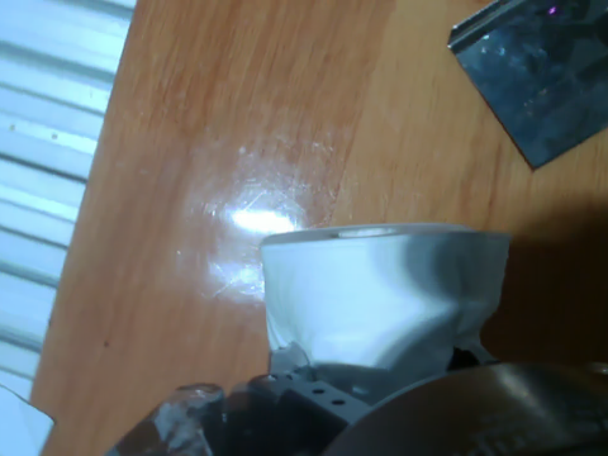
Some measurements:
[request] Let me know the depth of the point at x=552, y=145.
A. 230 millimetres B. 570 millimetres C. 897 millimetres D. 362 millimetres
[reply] D
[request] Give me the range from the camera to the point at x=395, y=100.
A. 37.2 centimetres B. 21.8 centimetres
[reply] A
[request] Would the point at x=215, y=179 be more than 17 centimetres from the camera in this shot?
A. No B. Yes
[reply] B
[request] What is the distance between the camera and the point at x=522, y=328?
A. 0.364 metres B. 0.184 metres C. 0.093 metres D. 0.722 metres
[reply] A
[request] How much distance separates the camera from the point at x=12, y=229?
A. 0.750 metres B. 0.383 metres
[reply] B
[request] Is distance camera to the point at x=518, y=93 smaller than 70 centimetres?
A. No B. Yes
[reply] B
